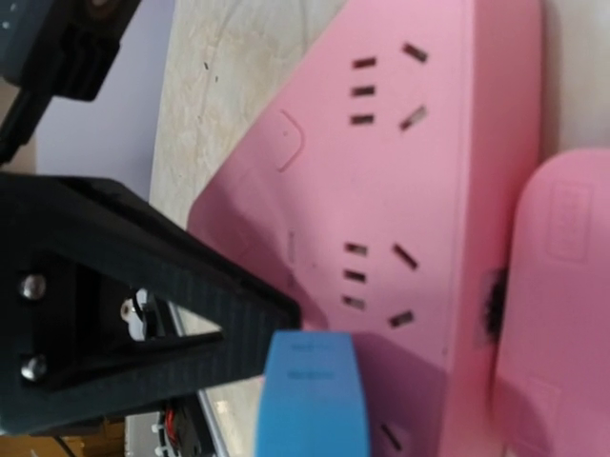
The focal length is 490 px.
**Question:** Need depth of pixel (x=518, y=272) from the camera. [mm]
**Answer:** around 90 millimeters

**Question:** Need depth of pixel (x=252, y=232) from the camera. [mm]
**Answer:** around 143 millimeters

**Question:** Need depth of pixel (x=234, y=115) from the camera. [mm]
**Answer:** around 273 millimeters

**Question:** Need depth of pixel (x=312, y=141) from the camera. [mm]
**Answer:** around 119 millimeters

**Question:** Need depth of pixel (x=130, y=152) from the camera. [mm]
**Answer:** around 504 millimeters

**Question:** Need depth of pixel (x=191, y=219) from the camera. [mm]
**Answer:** around 175 millimeters

